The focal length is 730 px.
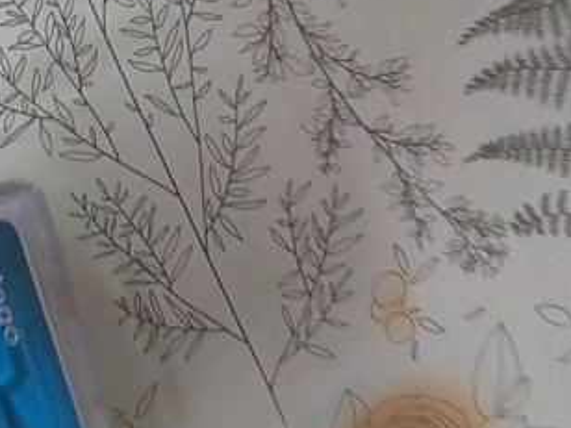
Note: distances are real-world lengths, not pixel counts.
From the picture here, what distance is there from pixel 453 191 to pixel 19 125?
0.359 feet

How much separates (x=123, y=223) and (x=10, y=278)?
59 millimetres

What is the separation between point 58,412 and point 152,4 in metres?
0.10

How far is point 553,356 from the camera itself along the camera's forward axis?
0.20m

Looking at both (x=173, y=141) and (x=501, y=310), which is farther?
(x=501, y=310)

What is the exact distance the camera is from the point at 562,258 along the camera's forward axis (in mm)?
201

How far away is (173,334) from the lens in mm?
175

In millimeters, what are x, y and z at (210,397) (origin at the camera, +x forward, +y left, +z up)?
(179, 19, -45)

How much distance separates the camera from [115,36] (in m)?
0.17

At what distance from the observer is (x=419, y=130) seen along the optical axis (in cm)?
18.8

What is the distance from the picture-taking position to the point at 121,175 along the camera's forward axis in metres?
0.17

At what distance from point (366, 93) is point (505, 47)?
41mm

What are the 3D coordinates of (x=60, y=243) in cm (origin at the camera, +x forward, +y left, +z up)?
(16.6, 5.2, -0.7)

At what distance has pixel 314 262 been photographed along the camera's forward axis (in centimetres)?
18.3

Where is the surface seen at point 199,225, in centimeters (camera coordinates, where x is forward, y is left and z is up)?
(17.5, 2.1, -0.3)

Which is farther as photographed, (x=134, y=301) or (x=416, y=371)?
(x=416, y=371)

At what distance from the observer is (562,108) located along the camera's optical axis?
0.649 ft

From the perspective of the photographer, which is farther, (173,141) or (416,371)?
(416,371)

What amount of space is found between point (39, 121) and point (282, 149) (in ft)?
0.19

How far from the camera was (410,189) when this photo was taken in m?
0.19

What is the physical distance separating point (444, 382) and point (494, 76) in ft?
0.27
